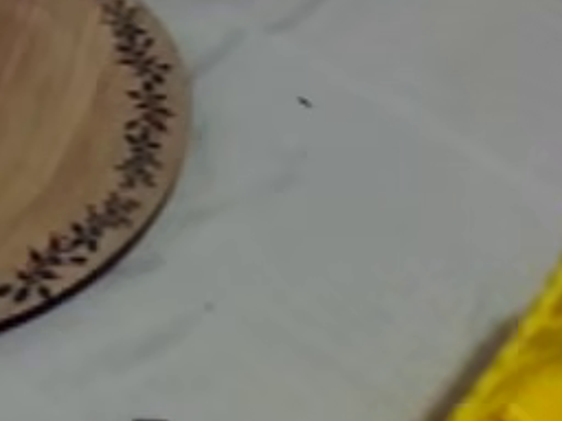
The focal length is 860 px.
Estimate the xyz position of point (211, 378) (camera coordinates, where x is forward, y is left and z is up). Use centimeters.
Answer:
(34.7, 2.8, -6.9)

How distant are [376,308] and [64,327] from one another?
5.55 inches

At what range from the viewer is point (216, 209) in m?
0.405

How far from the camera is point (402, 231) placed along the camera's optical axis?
42.4cm

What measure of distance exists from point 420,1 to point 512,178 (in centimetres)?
15.6

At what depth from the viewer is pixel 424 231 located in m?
0.427

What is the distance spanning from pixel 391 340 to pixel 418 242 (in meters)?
0.062

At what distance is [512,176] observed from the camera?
18.45 inches

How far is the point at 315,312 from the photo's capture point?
38.0 cm

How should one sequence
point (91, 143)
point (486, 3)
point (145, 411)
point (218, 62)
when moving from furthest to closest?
point (486, 3) → point (218, 62) → point (91, 143) → point (145, 411)

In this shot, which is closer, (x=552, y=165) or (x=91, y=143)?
(x=91, y=143)

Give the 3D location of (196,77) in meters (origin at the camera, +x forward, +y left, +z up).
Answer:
(0.461, 0.045, 0.073)

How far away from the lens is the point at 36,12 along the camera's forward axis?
0.466 m

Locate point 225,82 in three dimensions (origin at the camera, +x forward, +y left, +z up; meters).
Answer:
(0.464, 0.030, 0.070)

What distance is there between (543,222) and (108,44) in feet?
0.837

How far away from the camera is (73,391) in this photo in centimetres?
32.8

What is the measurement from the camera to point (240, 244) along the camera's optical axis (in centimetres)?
39.5

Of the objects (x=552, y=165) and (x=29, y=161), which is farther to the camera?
(x=552, y=165)

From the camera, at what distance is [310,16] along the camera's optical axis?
520 millimetres

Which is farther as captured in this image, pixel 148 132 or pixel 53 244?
pixel 148 132

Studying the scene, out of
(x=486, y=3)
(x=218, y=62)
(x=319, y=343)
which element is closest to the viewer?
(x=319, y=343)

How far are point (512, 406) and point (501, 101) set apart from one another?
21.6cm

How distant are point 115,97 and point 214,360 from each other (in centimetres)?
15.4
